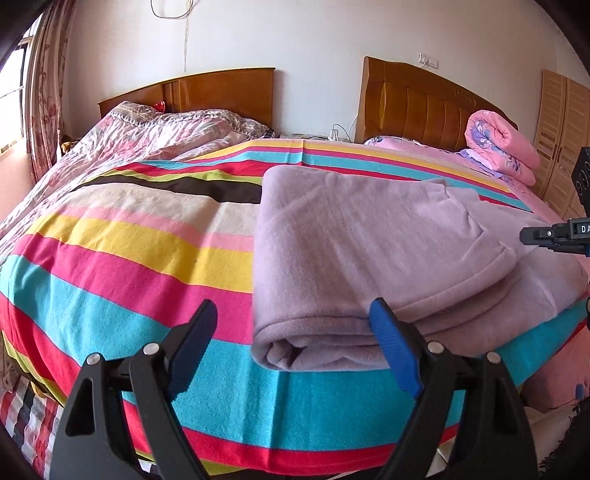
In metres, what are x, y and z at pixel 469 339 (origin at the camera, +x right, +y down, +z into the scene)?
(0.133, 0.073, 0.126)

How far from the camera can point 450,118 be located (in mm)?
1250

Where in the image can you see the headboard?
(424,107)

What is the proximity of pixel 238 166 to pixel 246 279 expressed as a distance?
10.12 inches

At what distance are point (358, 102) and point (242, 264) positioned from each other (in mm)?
1651

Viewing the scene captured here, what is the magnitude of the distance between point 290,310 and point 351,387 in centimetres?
6.6

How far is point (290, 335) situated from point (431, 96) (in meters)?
1.843

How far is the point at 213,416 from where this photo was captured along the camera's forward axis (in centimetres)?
9.7

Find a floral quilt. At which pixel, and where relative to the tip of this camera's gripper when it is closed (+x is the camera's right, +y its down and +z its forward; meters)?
(148, 137), offset (-0.892, -0.677, 0.932)

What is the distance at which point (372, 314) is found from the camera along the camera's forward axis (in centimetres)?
10.6

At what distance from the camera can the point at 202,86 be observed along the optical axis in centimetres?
121.6

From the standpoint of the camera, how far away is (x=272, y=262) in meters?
0.139

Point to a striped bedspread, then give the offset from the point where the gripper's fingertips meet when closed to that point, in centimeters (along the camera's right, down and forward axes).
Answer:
(129,259), offset (-15.1, -2.1, 3.8)

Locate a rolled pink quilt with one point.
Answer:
(502, 148)

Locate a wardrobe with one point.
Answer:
(561, 129)

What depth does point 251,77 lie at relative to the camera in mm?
1216

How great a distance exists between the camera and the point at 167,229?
20.5 centimetres

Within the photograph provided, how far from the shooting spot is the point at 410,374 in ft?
0.215

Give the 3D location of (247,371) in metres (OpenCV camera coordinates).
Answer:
(-0.029, 0.077, 0.121)

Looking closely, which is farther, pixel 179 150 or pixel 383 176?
pixel 179 150

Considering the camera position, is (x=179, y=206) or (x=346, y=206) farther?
(x=179, y=206)

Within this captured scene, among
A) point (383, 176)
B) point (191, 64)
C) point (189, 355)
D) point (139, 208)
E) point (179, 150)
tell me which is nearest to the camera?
point (189, 355)
